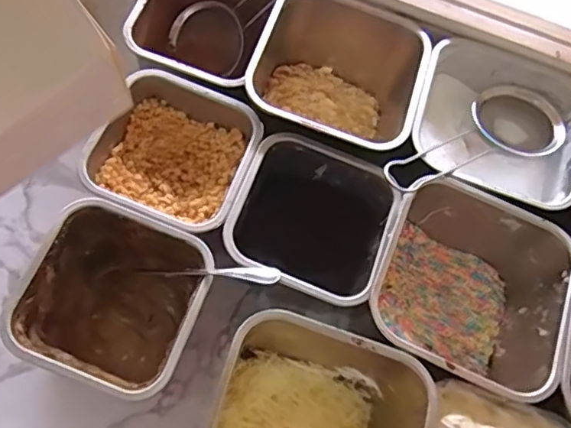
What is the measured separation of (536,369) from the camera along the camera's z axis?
0.414 m

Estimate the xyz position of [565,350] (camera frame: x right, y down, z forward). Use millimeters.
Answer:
(190, 93, 405)

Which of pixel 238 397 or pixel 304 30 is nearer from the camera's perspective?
pixel 238 397

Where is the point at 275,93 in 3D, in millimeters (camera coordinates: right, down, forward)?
(-10, -117, 547)

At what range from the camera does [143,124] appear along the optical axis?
0.472 metres

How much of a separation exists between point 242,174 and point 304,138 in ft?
0.197

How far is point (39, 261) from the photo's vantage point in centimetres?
37.9

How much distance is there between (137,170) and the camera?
46.1cm

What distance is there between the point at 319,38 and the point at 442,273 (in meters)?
0.243

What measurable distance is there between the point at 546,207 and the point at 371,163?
13.6 cm

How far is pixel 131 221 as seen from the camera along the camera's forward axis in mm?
405

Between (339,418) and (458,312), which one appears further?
(458,312)

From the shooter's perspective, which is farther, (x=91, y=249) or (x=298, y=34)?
(x=298, y=34)

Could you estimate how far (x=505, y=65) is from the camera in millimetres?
505

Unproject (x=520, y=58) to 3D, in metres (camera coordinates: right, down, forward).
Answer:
(0.202, -0.135, 0.500)

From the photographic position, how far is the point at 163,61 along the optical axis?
0.454 m

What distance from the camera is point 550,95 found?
1.669 ft

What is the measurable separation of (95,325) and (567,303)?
35.1 cm

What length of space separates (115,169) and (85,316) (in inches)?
4.68

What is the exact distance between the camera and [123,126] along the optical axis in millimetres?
461

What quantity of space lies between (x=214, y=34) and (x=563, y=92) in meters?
0.325
